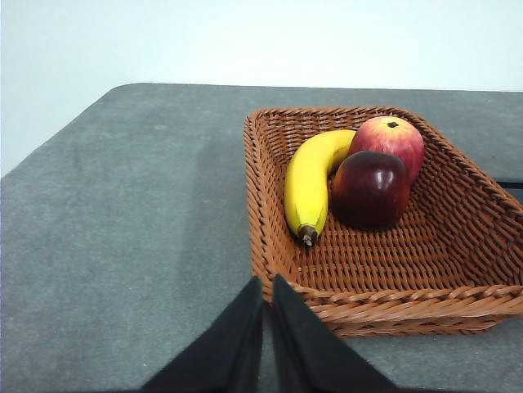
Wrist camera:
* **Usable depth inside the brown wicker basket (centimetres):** 5.1 cm
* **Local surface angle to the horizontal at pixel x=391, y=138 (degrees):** 27°
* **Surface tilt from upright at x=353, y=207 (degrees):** 4°
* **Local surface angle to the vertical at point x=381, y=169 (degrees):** 59°
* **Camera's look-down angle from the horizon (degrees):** 33°
